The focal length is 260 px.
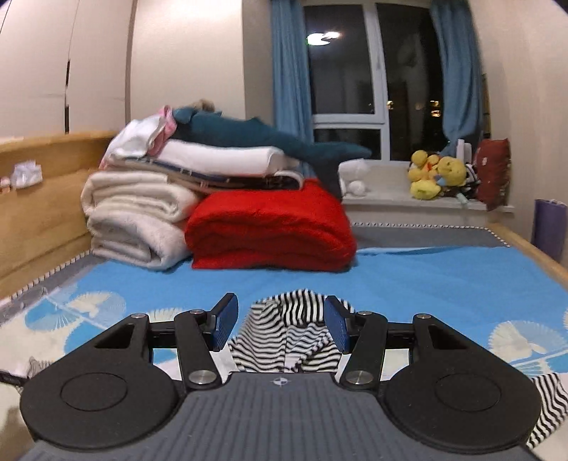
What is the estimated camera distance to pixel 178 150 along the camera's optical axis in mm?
979

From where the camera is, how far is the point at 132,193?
0.97 metres

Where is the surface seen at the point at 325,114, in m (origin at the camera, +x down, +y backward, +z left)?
(-1.002, -1.939, -0.344)

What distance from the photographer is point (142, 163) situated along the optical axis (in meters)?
0.94

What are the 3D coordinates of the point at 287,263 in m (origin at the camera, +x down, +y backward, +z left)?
(0.080, -0.893, -0.019)

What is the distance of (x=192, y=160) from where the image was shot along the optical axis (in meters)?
0.95

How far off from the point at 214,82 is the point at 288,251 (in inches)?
40.83

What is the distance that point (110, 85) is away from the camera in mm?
1160

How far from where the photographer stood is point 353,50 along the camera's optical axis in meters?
1.69

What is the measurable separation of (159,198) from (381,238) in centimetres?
93.3

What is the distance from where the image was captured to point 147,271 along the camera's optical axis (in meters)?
0.91

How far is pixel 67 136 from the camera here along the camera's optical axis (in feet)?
2.95

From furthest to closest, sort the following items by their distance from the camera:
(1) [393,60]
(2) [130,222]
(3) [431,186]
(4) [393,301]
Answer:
(1) [393,60], (3) [431,186], (2) [130,222], (4) [393,301]

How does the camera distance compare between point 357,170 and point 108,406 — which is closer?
point 108,406

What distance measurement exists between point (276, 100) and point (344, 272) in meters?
1.42

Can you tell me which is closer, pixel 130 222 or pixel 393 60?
pixel 130 222

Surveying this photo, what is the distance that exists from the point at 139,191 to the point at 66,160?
1.627 ft
